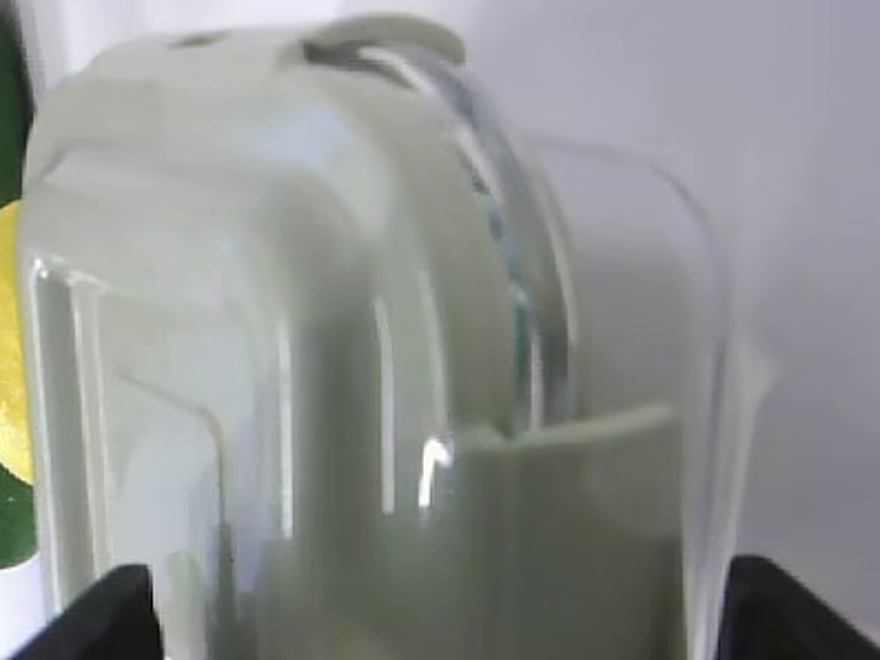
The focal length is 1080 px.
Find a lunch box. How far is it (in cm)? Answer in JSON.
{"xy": [369, 359], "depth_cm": 9.1}
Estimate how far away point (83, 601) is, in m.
0.108
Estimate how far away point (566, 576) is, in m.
0.093
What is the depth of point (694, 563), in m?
0.144
